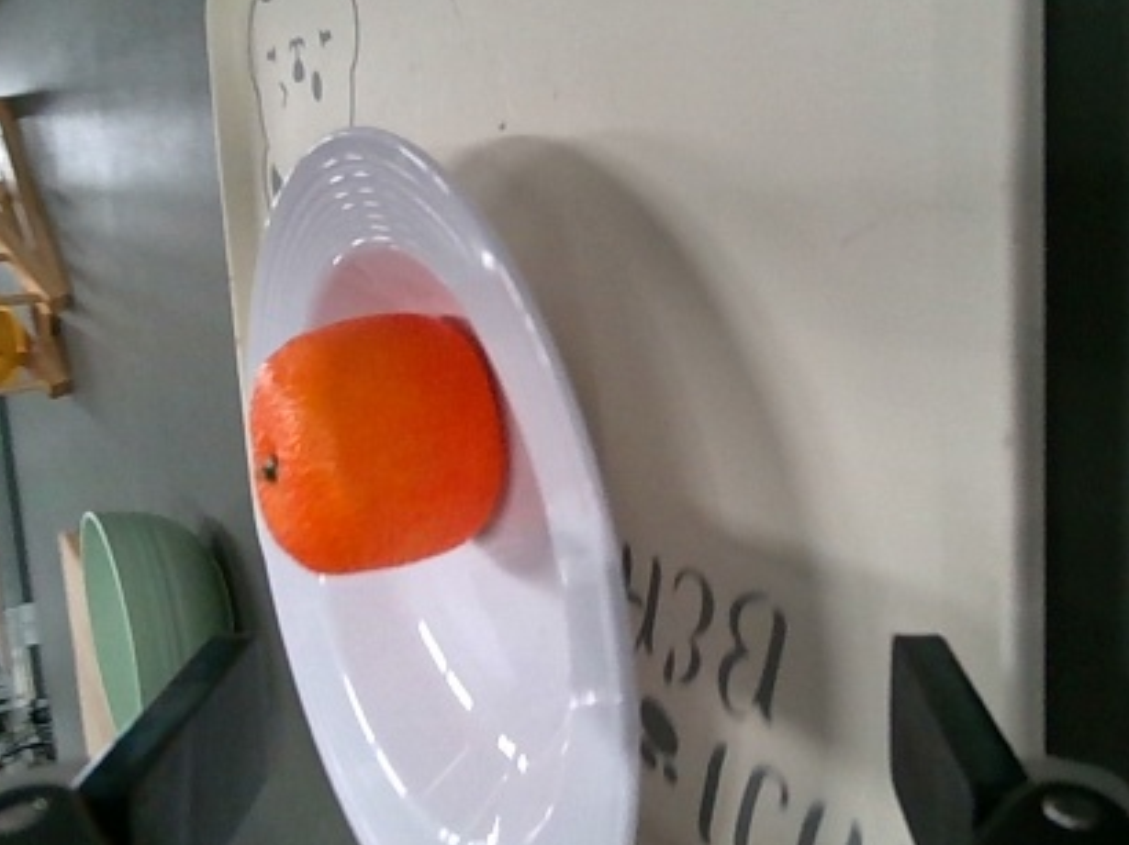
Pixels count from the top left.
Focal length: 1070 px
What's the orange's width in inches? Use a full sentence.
The true width of the orange is 2.5 inches.

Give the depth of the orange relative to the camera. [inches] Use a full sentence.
From where the picture was taken, the orange is about 10.3 inches away.

